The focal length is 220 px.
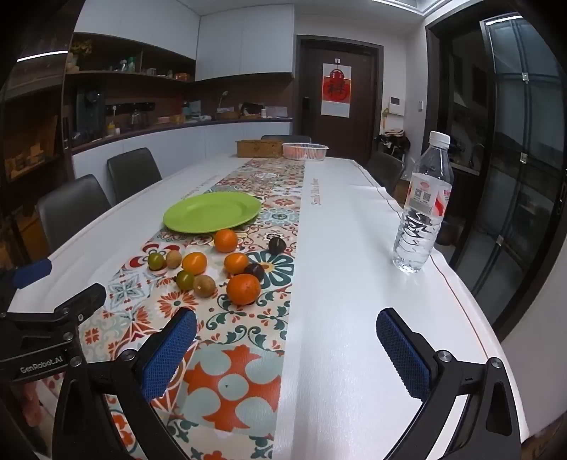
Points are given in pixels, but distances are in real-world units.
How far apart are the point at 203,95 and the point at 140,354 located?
275.2 centimetres

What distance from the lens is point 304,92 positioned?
2078 millimetres

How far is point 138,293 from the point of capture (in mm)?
254

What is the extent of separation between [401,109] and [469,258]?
177.8 centimetres

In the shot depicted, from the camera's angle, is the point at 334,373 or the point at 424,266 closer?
the point at 334,373

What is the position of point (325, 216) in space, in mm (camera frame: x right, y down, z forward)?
(88, -62, 487)

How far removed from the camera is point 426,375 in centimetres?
5.6

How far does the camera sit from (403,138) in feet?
6.022

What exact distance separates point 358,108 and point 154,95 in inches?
87.88

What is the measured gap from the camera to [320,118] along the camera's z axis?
7.291 feet

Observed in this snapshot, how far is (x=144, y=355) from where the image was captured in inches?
2.44

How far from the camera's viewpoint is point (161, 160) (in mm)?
1345

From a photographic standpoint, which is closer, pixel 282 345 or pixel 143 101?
pixel 282 345

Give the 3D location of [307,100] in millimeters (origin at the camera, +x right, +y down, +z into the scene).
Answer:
(234, -1654, 2129)

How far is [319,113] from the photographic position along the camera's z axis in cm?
219.6

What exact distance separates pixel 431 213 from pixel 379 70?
249.6cm

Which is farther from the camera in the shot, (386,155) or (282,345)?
(386,155)

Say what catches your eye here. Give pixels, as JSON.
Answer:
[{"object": "water bottle", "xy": [423, 209]}]
